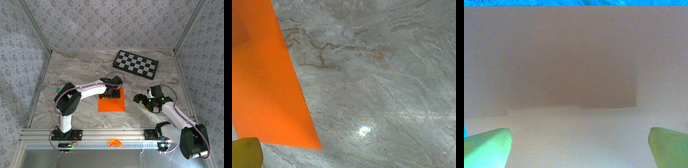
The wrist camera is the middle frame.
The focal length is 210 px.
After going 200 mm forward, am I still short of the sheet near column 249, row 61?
no
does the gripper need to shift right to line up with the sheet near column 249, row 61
no
